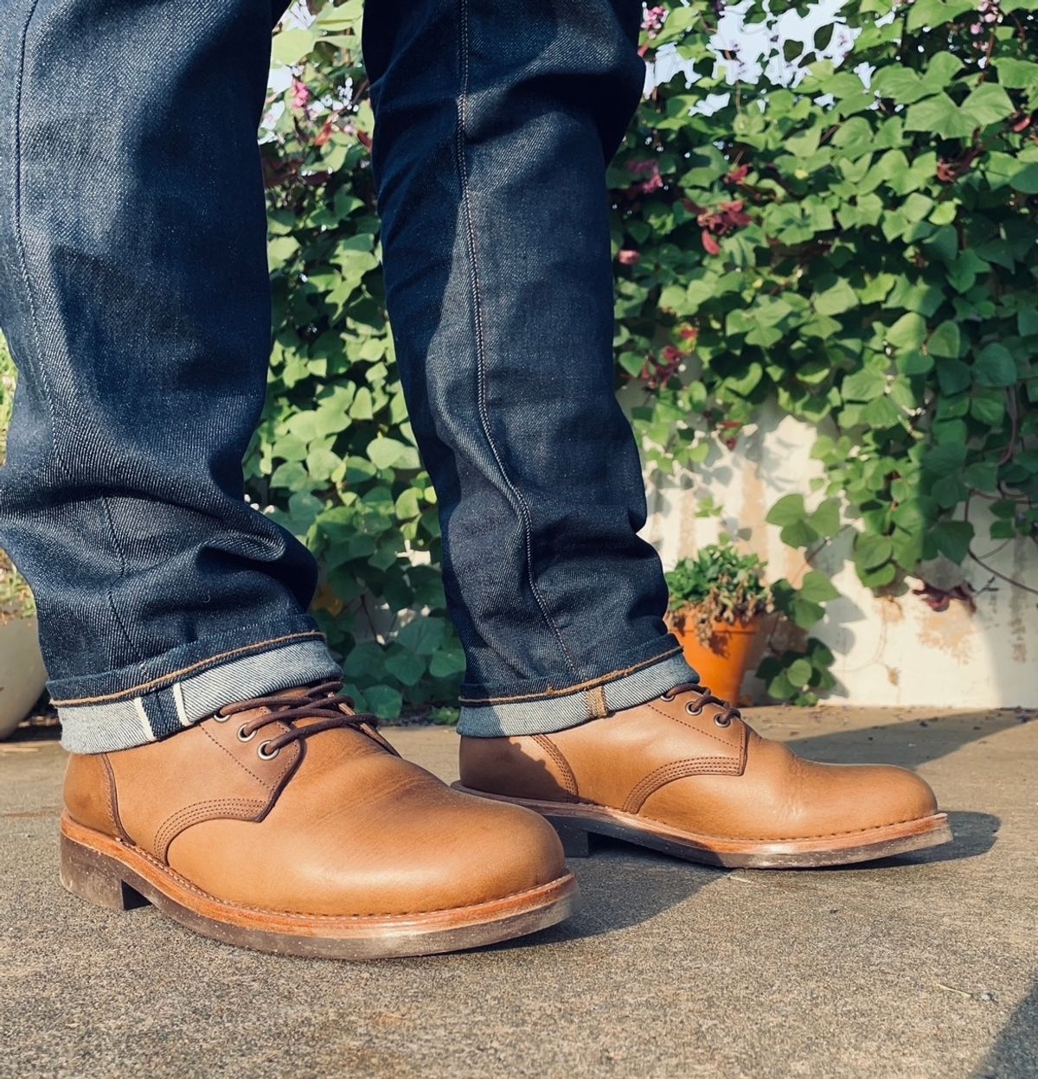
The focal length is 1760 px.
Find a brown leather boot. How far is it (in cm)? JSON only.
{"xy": [304, 839], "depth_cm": 93.5}
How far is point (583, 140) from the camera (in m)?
1.220
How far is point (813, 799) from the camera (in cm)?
111.8
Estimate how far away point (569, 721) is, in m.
1.180
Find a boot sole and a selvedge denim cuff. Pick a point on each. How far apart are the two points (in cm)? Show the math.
Boot sole: pixel (297, 932), depth ≈ 91.5 cm
Selvedge denim cuff: pixel (191, 692), depth ≈ 97.1 cm
Difference across the image ≈ 13.7 cm
Depth difference = 97.1 - 91.5 = 5.6 cm
Straight-line distance = √(difference across the image² + depth difference²) = √(13.7² + 5.6²) = 14.8 cm
